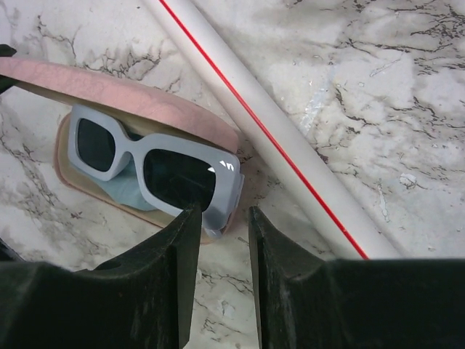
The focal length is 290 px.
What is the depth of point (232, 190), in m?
0.148
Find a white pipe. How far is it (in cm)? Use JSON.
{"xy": [327, 203], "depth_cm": 13.9}
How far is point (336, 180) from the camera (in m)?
0.145
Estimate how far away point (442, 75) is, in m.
0.143
